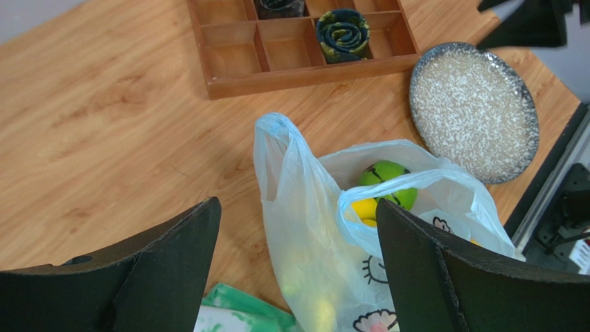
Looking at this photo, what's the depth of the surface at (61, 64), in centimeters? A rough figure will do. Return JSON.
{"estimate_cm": 40}
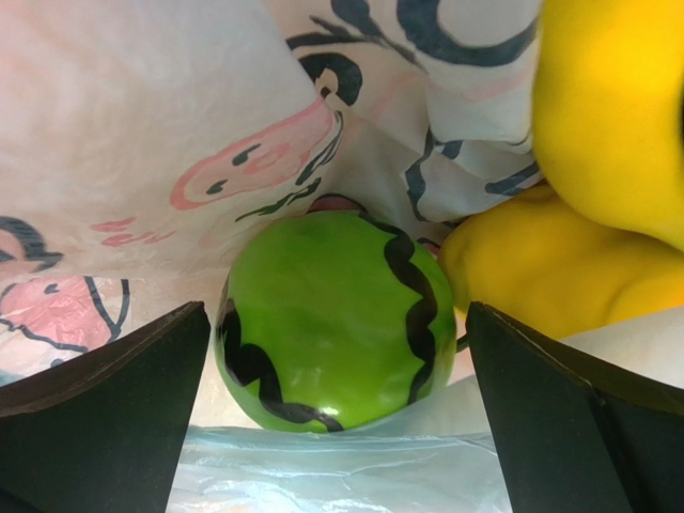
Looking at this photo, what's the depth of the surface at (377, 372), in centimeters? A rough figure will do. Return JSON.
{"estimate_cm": 13}
